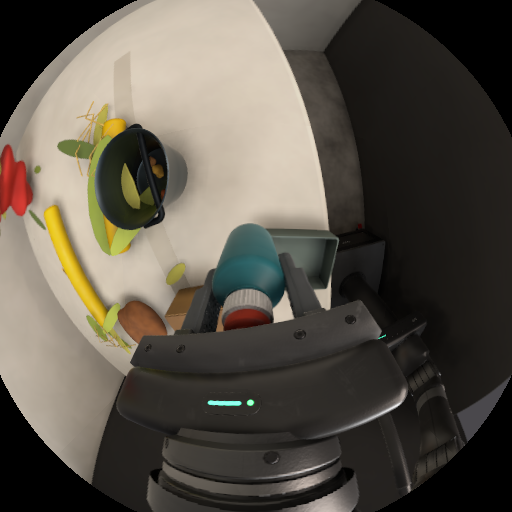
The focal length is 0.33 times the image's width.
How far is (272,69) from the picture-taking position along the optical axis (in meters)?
0.172

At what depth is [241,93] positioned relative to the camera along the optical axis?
7.77 inches

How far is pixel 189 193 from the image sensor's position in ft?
0.905

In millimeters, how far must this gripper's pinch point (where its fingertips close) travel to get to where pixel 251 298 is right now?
65

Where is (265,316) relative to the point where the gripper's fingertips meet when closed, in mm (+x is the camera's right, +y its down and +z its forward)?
(10, 19, -70)

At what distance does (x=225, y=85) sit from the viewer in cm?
18.8

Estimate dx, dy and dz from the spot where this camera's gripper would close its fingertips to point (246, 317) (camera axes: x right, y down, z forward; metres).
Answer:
(0.001, 0.017, -0.075)

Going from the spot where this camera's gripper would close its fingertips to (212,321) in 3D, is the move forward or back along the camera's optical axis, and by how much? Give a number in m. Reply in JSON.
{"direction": "back", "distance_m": 0.047}

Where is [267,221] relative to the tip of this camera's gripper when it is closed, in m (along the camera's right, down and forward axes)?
(0.026, -0.075, 0.149)

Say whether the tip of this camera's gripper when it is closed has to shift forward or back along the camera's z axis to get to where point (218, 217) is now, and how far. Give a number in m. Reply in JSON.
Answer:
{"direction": "forward", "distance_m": 0.144}

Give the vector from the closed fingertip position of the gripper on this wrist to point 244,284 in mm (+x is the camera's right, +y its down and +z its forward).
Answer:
(-2, 5, -50)

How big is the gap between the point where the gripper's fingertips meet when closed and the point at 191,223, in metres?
0.201

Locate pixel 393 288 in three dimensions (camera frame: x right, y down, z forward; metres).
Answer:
(0.870, 0.206, 0.817)

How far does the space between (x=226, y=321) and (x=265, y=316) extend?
2.0 cm

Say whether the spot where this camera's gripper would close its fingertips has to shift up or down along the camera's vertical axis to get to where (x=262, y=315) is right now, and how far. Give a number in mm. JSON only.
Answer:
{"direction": "down", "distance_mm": 18}

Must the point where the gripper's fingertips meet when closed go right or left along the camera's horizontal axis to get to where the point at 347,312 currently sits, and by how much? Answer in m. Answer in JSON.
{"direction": "right", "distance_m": 0.042}

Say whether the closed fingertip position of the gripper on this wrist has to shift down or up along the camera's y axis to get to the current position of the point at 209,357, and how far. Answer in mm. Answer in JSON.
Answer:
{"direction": "down", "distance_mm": 26}

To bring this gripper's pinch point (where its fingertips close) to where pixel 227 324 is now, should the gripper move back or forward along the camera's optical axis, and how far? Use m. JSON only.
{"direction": "back", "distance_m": 0.073}
